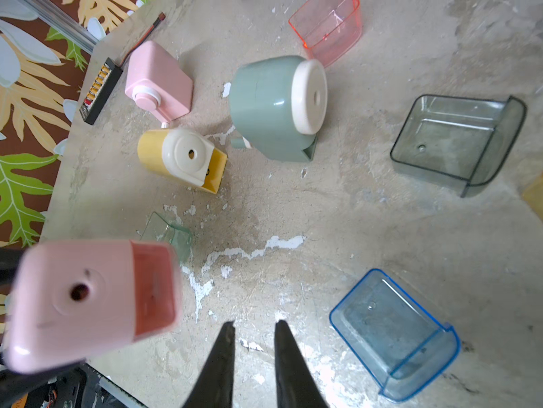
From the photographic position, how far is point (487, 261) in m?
0.16

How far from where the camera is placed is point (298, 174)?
0.768 feet

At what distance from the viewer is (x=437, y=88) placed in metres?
0.20

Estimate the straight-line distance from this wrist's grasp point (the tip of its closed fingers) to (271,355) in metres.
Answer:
0.14

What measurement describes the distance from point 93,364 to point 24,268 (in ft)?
1.10

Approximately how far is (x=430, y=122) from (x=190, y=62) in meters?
0.35

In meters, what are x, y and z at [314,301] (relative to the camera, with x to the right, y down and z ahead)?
(0.036, 0.078, 0.201)

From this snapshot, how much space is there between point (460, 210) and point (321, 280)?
0.11m

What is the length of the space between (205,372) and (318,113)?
6.60 inches

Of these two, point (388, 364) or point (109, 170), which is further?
point (109, 170)

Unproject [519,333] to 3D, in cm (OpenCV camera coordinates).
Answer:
(14.4, 7.0, 14.7)

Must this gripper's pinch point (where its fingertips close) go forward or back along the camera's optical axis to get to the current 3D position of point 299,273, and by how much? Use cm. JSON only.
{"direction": "forward", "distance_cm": 11.7}

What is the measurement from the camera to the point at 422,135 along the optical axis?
0.628 ft

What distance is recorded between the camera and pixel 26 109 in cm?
53.8

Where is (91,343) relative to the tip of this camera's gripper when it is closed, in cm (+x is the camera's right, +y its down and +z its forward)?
(-7.8, 1.1, 0.6)

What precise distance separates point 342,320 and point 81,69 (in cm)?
92.9

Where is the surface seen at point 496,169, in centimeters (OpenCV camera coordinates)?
(12.9, -1.9, 14.4)

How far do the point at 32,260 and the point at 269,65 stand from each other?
178 mm

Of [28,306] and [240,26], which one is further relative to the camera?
[240,26]

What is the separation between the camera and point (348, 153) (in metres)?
0.22

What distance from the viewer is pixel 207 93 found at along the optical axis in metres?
0.33

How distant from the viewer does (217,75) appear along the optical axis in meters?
0.33

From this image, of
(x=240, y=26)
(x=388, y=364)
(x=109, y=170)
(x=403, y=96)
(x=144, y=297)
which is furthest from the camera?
(x=109, y=170)

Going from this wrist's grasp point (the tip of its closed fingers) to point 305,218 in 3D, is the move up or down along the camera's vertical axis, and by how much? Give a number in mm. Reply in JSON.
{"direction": "up", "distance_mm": 37}

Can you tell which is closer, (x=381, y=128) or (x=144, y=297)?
(x=144, y=297)

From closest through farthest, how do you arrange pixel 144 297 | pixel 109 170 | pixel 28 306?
1. pixel 28 306
2. pixel 144 297
3. pixel 109 170

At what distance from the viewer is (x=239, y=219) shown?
255 millimetres
